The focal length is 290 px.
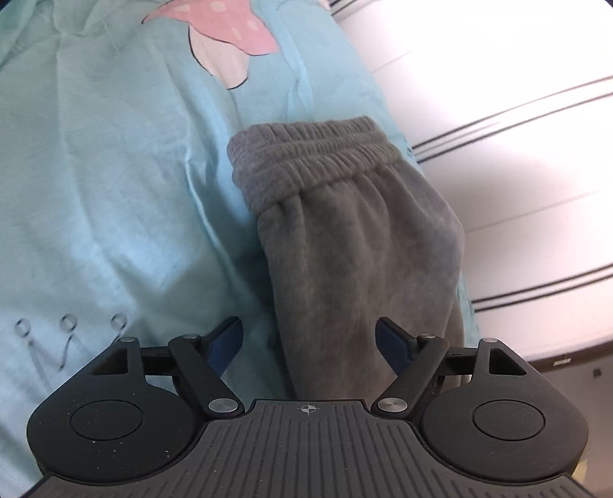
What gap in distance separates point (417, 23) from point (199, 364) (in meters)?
1.434

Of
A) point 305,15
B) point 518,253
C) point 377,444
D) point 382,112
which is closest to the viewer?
point 377,444

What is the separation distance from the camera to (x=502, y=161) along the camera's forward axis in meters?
1.027

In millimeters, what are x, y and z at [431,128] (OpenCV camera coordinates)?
(553, -565, 1125)

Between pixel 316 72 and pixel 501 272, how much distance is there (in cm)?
140.0

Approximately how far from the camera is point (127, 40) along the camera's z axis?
0.421 feet

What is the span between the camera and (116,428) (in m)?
0.044

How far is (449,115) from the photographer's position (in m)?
1.058

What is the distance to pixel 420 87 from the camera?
1059 millimetres

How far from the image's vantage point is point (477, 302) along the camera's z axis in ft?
4.503

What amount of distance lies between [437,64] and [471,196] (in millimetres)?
632

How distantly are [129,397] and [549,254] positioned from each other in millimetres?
1603

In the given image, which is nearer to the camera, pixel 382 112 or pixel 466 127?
pixel 382 112

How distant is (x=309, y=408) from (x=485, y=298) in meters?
1.617

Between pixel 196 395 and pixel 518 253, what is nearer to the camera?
pixel 196 395

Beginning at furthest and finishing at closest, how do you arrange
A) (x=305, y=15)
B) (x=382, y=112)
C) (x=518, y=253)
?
(x=518, y=253)
(x=382, y=112)
(x=305, y=15)

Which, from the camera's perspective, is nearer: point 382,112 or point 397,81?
point 382,112

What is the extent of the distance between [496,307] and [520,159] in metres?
0.808

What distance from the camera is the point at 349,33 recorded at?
106.8 centimetres

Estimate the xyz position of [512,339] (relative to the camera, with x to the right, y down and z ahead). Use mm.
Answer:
(1209, 523, 1328)

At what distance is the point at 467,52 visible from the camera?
86.5 centimetres

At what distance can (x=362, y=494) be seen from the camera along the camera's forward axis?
0.036 metres

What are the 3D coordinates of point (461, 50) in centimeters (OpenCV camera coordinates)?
(66.1, -88.0, 87.6)
